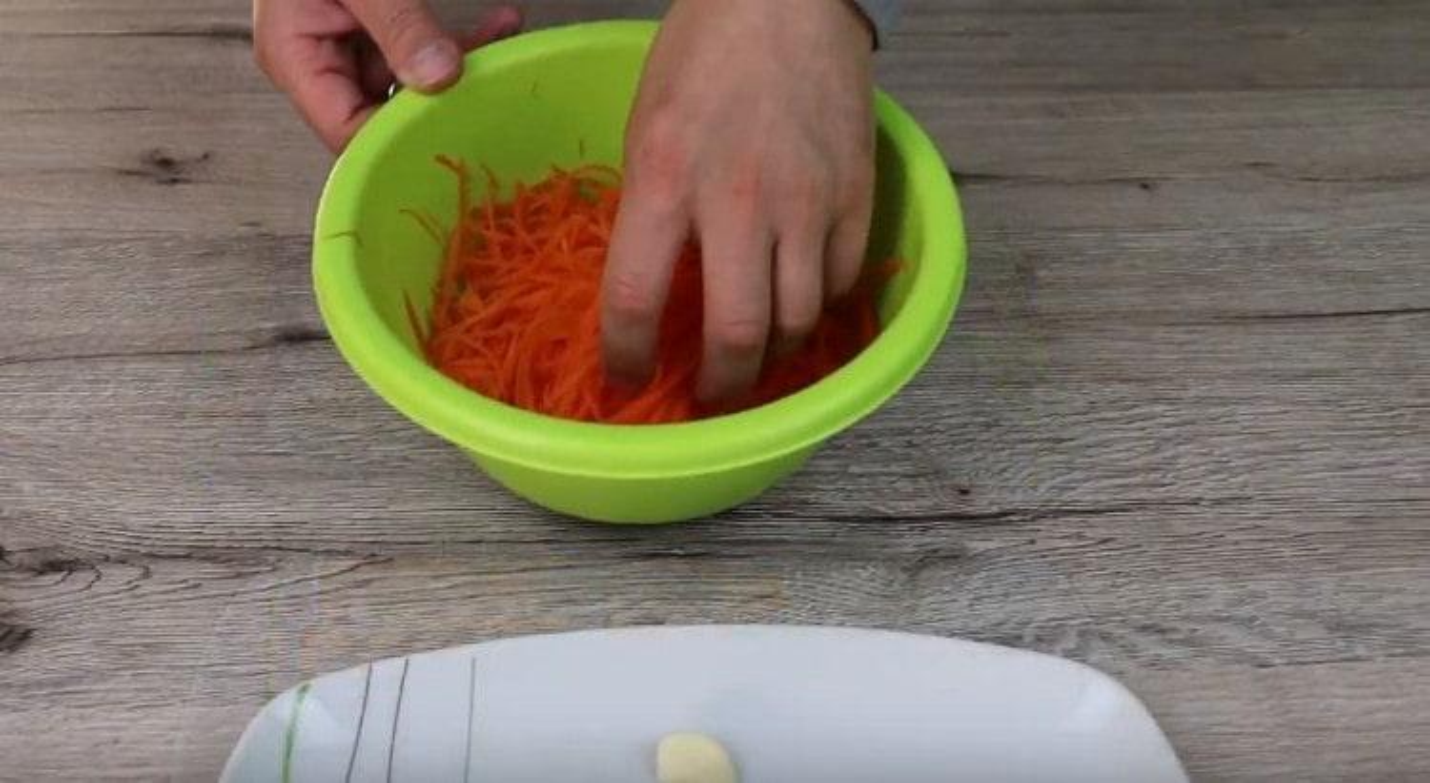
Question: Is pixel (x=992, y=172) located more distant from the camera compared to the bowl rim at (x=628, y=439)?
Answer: Yes.

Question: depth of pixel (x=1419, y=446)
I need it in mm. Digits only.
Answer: 950

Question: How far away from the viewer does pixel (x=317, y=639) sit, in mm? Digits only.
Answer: 858

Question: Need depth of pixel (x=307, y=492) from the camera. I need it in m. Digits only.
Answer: 0.91

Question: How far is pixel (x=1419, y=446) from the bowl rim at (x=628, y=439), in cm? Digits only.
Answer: 37

